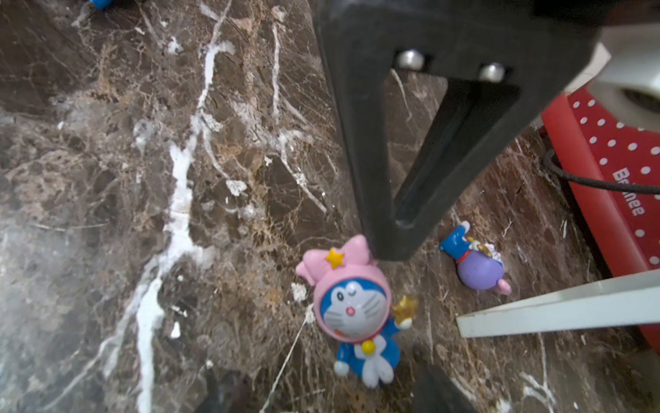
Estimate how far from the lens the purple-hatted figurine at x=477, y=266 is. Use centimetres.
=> 18.9
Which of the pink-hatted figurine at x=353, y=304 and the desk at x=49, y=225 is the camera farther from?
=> desk
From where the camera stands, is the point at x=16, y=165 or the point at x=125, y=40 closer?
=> point at x=16, y=165
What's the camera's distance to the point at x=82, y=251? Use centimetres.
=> 12.4
